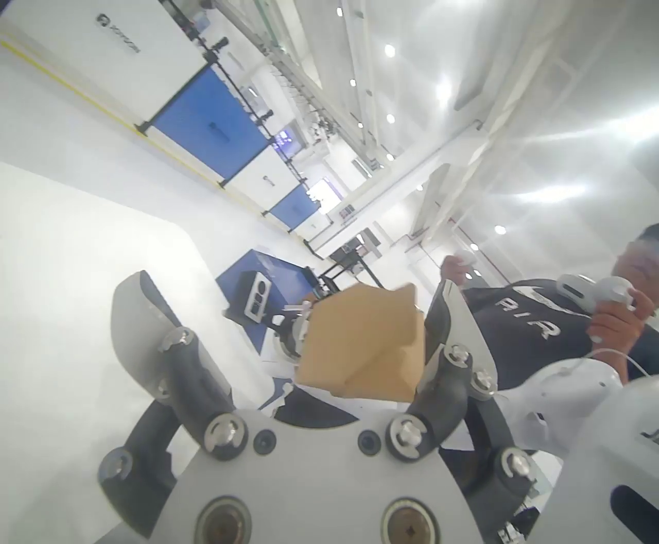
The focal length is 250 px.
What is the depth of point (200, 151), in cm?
330.0
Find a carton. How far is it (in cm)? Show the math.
Position in the image: (366, 345)
Edges: (357, 398), (365, 284)
Size in the image = sqrt((365 - 357)^2 + (398 - 284)^2) = 114 px
Actual size ≈ 9.2 cm
Depth = focal length * actual size / size in the image = 250 * 9.2 / 114 = 20.2 cm
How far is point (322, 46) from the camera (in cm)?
525.2
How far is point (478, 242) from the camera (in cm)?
743.5
